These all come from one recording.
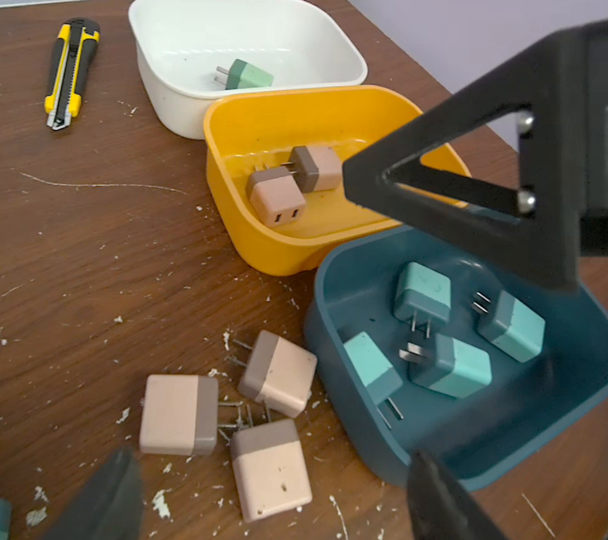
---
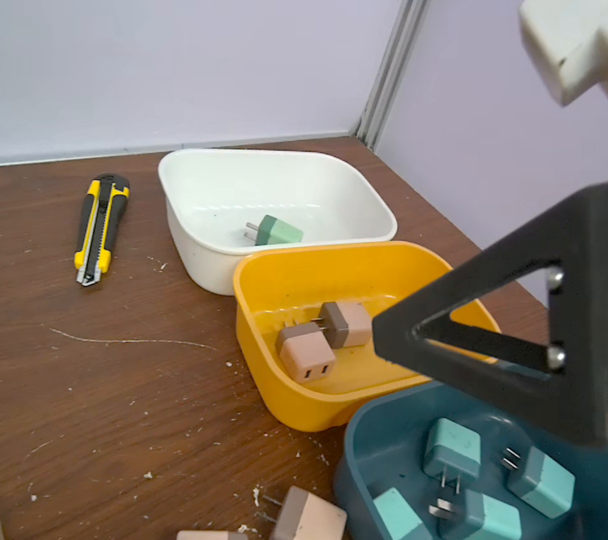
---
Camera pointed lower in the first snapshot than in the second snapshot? Yes.
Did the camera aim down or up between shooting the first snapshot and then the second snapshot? Up.
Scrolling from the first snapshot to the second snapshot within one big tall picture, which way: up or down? Up.
